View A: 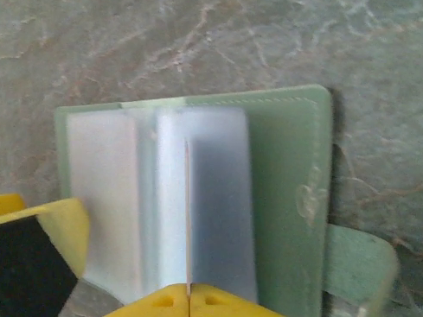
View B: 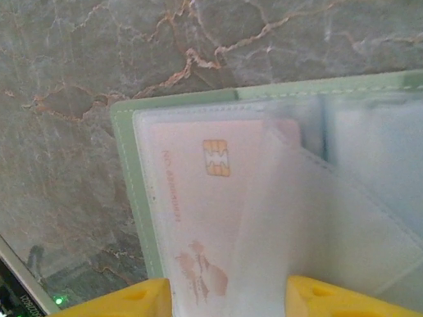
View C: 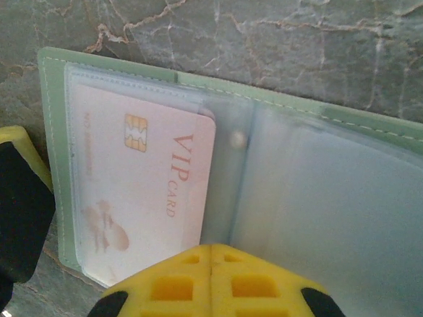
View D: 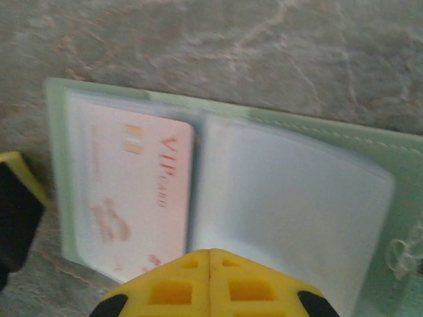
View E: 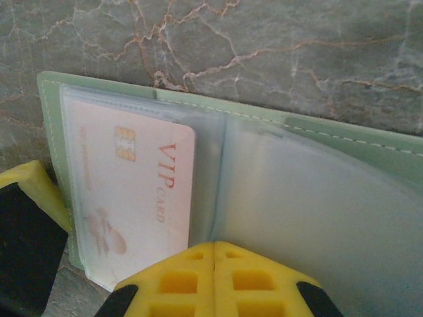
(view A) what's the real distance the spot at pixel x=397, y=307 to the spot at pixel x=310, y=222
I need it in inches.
1.3

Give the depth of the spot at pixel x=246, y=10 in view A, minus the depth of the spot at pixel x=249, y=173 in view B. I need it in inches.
1.0

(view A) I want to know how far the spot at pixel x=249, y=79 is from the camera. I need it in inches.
4.8

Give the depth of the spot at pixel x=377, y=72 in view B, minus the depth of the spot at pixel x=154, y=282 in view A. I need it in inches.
-3.1

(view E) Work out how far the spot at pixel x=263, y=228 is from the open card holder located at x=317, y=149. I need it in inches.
1.2

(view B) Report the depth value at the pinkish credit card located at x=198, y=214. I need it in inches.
4.5

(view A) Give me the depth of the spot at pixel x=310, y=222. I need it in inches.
4.3

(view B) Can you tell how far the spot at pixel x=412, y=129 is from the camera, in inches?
2.7

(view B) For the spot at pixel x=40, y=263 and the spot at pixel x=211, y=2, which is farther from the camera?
spot at pixel x=40, y=263

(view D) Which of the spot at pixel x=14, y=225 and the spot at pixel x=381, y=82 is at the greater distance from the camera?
spot at pixel x=14, y=225

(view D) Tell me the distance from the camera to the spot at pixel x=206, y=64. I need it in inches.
4.0

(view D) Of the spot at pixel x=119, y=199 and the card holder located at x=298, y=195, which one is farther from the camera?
spot at pixel x=119, y=199

